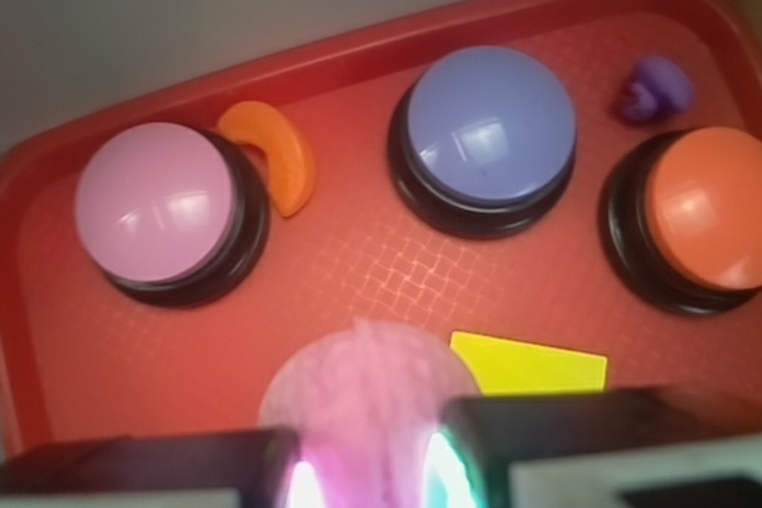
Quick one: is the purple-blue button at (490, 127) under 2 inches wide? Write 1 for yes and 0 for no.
0
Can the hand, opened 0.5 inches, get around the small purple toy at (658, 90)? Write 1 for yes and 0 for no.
0
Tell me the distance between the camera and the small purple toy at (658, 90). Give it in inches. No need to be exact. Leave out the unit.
8
